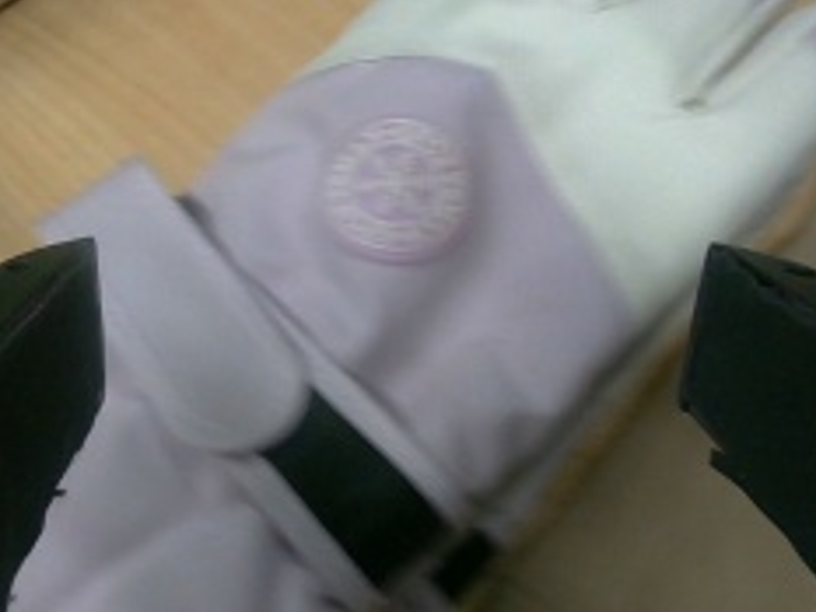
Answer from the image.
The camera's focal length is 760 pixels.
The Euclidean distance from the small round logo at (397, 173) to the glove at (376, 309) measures 2.7 cm.
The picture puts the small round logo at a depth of 14.8 cm.
